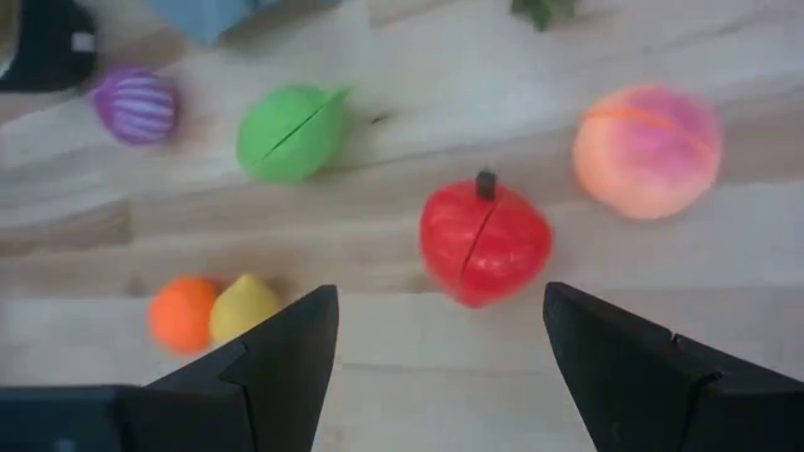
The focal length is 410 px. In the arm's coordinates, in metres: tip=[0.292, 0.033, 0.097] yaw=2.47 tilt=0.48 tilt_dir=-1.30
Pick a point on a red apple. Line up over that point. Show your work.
Red apple: at (484, 242)
Where the gripper would land: (491, 261)
Offset right in the picture ~ -0.003 m
Offset up in the picture ~ 0.008 m
Picture right, in the arm's axes = (cos(yaw), sin(yaw)) = (cos(2.47), sin(2.47)) = (-0.783, 0.622)
Picture up, in the arm's axes = (-sin(yaw), cos(yaw)) = (-0.622, -0.783)
Move = offset right * picture right + offset up * picture up = -0.003 * (-0.783, 0.622) + 0.008 * (-0.622, -0.783) = (-0.003, -0.008) m
Target = tip + move = (0.292, 0.033) + (-0.003, -0.008) = (0.289, 0.025) m
Length of the move = sqrt((-0.003)**2 + (-0.008)**2) = 0.009 m
Lined up already (within 0.02 m)? 0.009 < 0.02, so yes
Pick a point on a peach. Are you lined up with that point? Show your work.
Peach: at (647, 150)
Where the gripper would land: (491, 261)
Offset right in the picture ~ 0.056 m
Offset up in the picture ~ 0.045 m
Picture right, in the arm's axes = (cos(yaw), sin(yaw)) = (cos(2.47), sin(2.47)) = (-0.783, 0.622)
Picture up, in the arm's axes = (-sin(yaw), cos(yaw)) = (-0.622, -0.783)
Move = offset right * picture right + offset up * picture up = 0.056 * (-0.783, 0.622) + 0.045 * (-0.622, -0.783) = (-0.072, 0.000) m
Target = tip + move = (0.292, 0.033) + (-0.072, 0.000) = (0.220, 0.033) m
Length of the move = sqrt((-0.072)**2 + 0.000**2) = 0.072 m
Lined up (within 0.02 m)? 0.072 >= 0.02, so no
